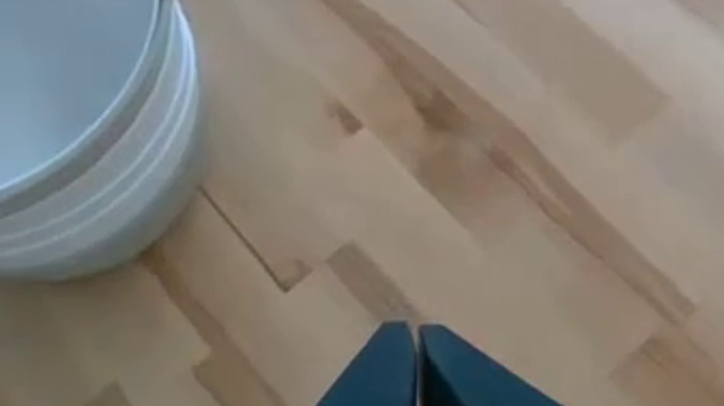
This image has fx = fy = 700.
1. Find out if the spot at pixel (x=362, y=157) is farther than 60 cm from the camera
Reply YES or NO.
NO
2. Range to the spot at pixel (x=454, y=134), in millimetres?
It's 372 mm away.
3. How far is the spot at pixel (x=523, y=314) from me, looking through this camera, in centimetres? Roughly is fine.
34 cm or so.
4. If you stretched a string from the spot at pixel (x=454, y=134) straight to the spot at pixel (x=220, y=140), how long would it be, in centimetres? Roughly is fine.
Around 12 cm, point to point.
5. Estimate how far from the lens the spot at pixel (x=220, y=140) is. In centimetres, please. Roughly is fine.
38 cm from the camera.
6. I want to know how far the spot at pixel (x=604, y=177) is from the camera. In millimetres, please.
Approximately 359 mm.
